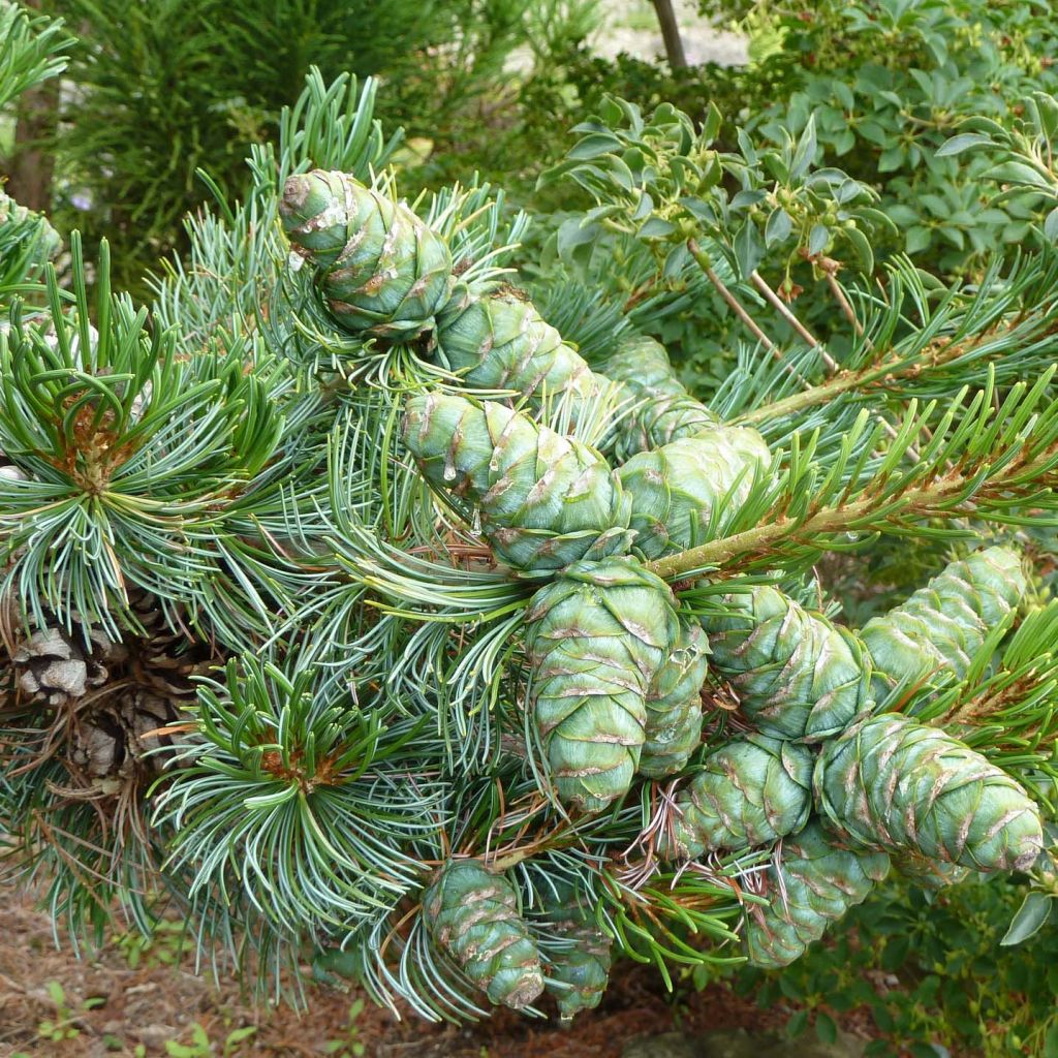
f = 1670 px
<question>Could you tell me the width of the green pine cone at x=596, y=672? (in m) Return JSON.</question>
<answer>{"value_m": 0.030}</answer>
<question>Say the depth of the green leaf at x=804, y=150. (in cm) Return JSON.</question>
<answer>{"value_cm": 59.7}</answer>
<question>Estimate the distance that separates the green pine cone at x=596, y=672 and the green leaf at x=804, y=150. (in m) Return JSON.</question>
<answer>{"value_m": 0.269}</answer>
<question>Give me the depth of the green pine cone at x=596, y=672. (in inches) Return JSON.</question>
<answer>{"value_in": 15.9}</answer>
